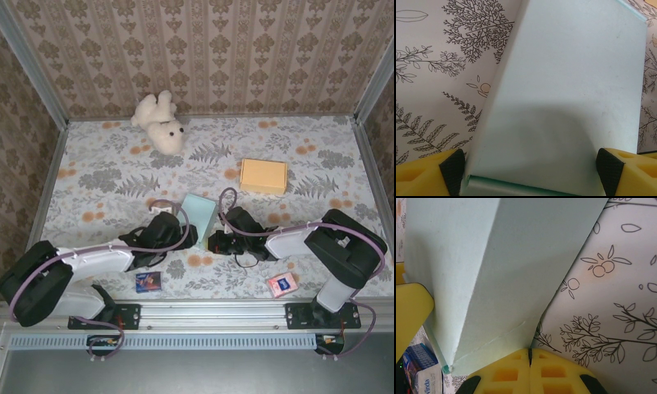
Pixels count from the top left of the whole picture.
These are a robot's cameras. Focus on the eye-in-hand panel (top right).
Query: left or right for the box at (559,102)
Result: right
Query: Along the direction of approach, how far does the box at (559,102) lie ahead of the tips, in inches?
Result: 0.7 in
